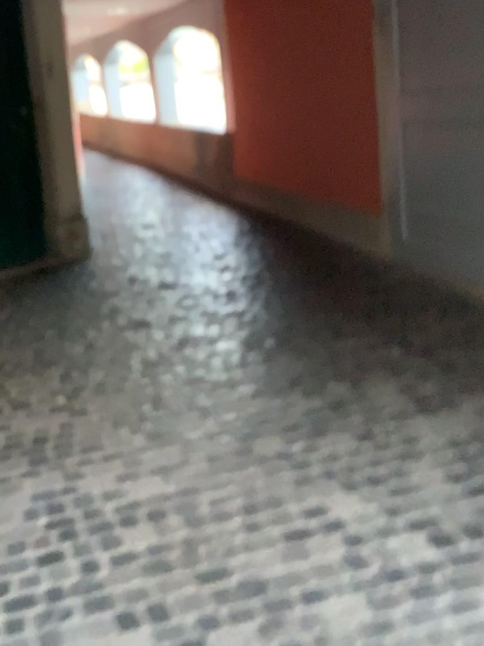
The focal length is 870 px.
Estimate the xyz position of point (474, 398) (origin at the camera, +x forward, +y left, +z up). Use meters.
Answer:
(3.50, -0.91, -0.29)

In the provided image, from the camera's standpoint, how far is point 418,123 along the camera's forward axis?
189 inches

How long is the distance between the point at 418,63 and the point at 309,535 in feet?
9.88

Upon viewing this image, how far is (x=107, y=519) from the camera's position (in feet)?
8.95

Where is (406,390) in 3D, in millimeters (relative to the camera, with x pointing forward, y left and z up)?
(3619, -669, -270)

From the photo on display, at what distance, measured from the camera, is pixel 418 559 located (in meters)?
2.48

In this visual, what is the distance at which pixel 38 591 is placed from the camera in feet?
7.81

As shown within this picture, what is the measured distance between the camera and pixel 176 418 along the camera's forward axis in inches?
136

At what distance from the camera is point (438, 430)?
10.6 feet

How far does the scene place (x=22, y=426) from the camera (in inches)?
135

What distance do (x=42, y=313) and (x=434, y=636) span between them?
10.5ft

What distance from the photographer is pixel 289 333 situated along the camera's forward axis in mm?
4400

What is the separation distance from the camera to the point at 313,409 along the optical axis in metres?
3.47

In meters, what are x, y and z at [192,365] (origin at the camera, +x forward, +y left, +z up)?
(4.01, 0.23, -0.19)
